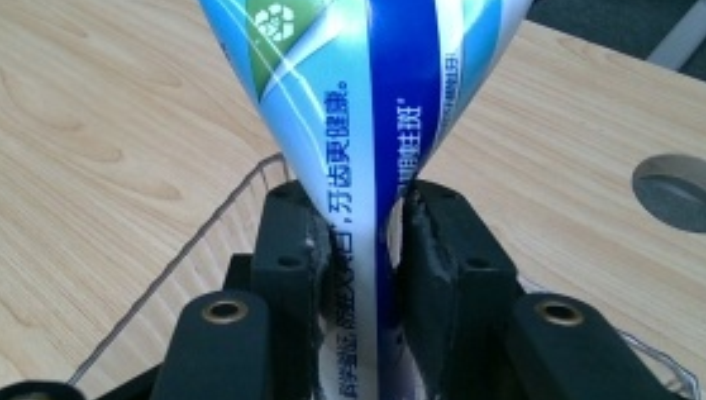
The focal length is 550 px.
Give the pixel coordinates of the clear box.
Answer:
(198, 239)

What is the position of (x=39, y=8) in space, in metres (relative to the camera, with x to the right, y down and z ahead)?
(-0.239, -0.146, 0.403)

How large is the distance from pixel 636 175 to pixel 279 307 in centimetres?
26.5

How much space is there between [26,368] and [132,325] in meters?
0.049

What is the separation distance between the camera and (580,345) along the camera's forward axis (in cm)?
6.7

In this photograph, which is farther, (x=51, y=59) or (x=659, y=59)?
(x=659, y=59)

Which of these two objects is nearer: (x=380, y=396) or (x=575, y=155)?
(x=380, y=396)

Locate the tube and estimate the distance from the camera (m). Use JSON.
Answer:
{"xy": [363, 105], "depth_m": 0.084}

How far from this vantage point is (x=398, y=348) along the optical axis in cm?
9.3

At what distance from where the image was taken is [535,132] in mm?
307

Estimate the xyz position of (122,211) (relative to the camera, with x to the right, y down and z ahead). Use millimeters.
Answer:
(-122, 6, 283)

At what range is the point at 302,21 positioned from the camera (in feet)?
0.266

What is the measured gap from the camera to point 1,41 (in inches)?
14.96

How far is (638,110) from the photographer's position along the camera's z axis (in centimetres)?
31.5

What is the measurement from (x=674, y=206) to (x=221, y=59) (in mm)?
272

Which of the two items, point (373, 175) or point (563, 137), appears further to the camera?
point (563, 137)

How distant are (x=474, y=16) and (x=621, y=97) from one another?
0.275 meters

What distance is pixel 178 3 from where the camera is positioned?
39.9cm

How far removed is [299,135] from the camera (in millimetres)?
86
